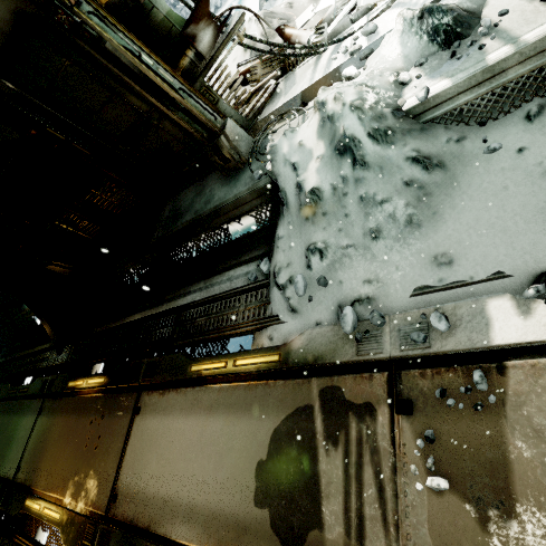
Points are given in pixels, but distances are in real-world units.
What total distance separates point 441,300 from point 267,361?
1.68 m

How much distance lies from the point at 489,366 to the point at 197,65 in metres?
4.20

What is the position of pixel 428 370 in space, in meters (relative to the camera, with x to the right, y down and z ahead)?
(1.05, 0.66, 2.35)

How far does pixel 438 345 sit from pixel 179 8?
18497 mm

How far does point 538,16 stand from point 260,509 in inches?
163

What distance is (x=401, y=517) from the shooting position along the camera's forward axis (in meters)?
2.13

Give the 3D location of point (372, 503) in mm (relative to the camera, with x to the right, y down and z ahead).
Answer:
(647, 1479, 2281)

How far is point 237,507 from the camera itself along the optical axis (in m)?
3.03

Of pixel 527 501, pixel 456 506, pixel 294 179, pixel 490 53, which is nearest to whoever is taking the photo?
pixel 527 501

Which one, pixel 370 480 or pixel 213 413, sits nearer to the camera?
pixel 370 480

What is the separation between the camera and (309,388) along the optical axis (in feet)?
9.77

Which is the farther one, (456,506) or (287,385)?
(287,385)

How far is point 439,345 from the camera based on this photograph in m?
2.31

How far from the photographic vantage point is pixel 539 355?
1929 mm

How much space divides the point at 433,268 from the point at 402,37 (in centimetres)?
214

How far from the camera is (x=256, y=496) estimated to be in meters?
2.94

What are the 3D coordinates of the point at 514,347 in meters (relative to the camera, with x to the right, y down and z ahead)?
(1.45, 0.45, 2.04)

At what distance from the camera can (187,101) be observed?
13.0 feet

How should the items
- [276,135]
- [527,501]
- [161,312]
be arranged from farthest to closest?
1. [161,312]
2. [276,135]
3. [527,501]

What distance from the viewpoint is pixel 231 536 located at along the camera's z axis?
9.69 ft

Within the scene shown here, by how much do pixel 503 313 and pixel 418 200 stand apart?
1.07 meters

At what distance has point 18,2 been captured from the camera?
11.4 ft

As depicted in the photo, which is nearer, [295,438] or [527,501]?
[527,501]
